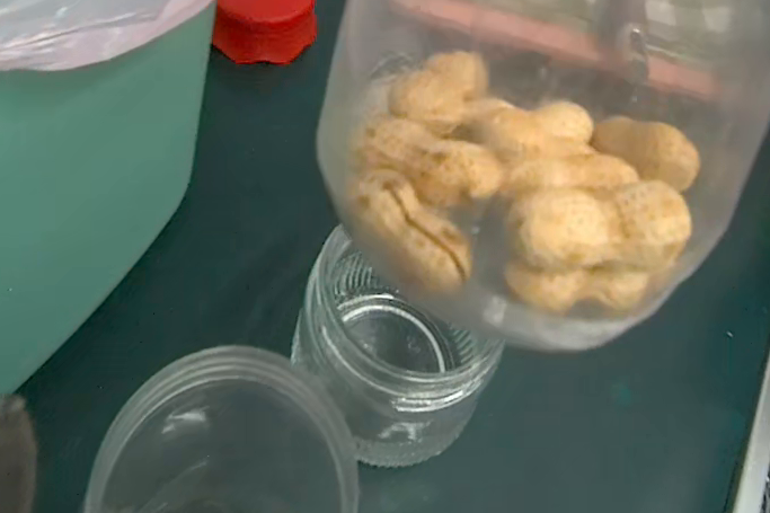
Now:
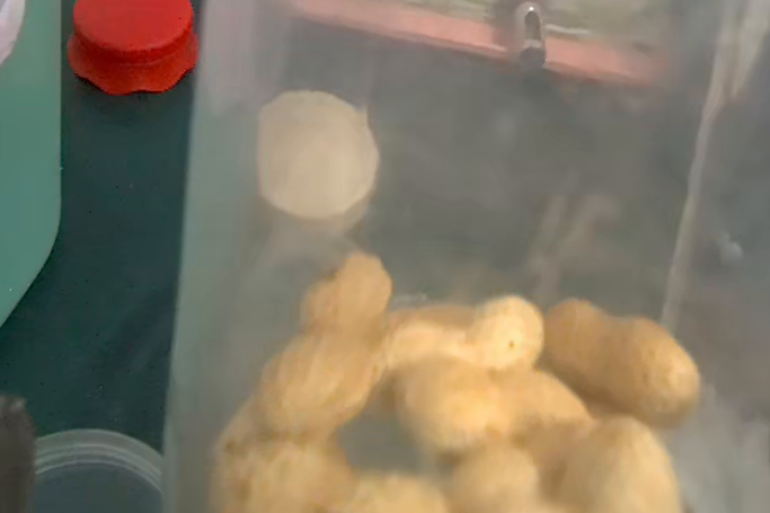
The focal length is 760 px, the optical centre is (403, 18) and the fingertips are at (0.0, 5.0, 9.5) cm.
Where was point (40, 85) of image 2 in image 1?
[199, 41]
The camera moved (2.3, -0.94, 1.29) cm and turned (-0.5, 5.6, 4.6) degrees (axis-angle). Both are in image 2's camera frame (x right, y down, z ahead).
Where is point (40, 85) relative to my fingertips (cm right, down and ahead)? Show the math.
Match in image 1: (199, 41)
Lens distortion: small
With the camera's turn undone = (199, 41) rotated by (0.5, -5.6, -4.6) degrees = (119, 55)
Shift in x = 119 - 40 = 79 px
Pixels from centre = 119 - 403 = -284 px
Depth = (focal length * move right - pixels from centre * move ahead) / shift = (760 * 2.3 - (-284) * 1.29) / 79 = (1748 - (-366.36)) / 79 = 2114.36 / 79 = 26.8 cm
Right of the camera: about -12.8 cm
Down from the camera: about 2.2 cm
From the fingertips = (right, down, depth) - fingertips = (-12.8, 2.2, 26.8) - (0.0, 5.0, 9.5) = (-12.8, -2.8, 17.3) cm
Between the fingers? no
